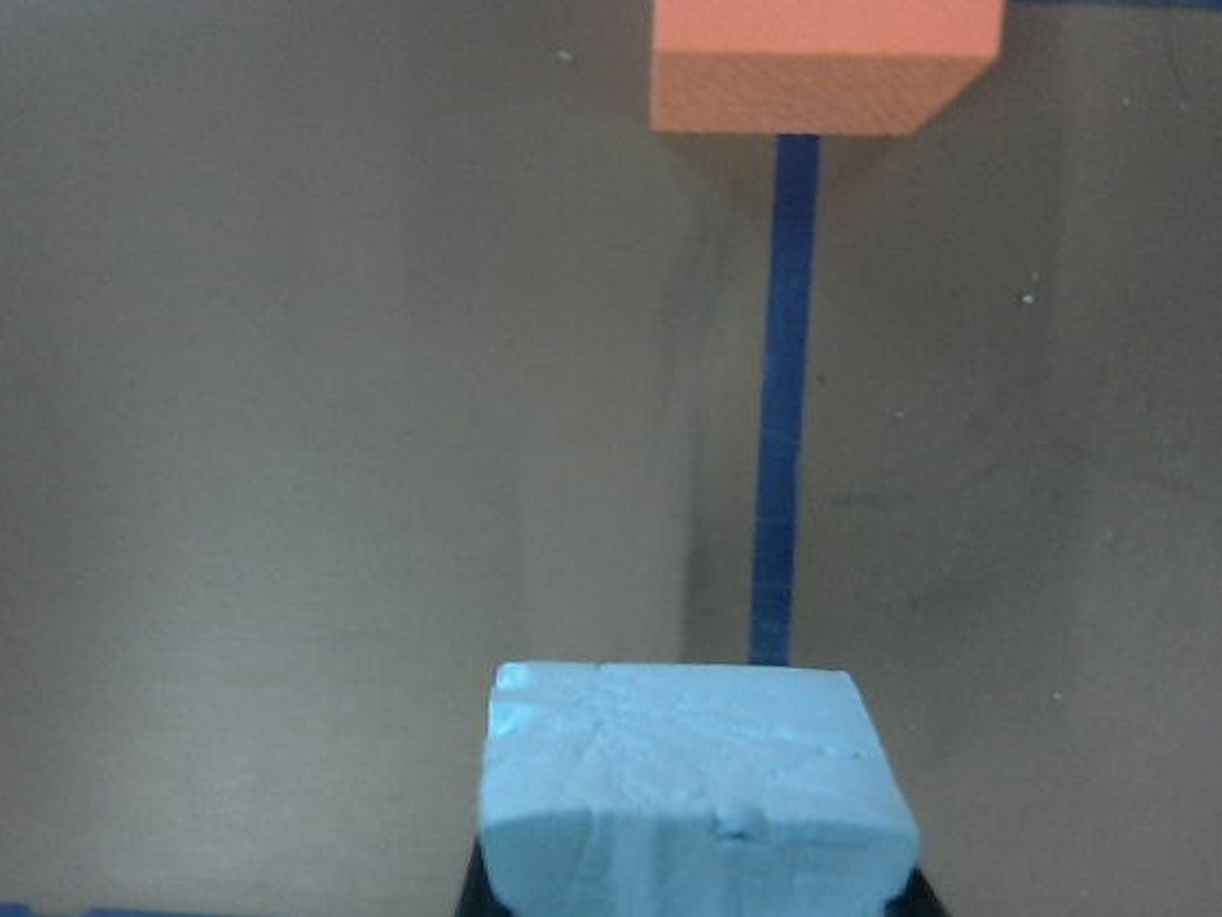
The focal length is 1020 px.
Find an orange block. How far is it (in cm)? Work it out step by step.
Position in the image: (748, 58)
Edges: (653, 60), (992, 60)
Size in the image = 992 - 653 = 339 px
True size ≈ 6.2 cm
Depth = focal length · true size / size in the image = 1020 · 6.2 / 339 = 18.7 cm
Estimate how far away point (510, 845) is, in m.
0.134
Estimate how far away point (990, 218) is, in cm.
23.6
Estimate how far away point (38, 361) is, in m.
0.247
